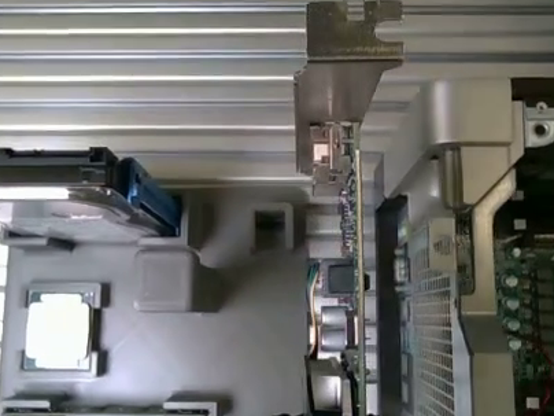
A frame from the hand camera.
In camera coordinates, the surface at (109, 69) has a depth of 43.1 centimetres.
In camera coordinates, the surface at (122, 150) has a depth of 41.8 centimetres.
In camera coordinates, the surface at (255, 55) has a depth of 42.8 centimetres.
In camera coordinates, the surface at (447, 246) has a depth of 23.7 centimetres.
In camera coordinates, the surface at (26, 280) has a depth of 39.2 centimetres.
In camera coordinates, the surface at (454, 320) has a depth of 23.6 centimetres.
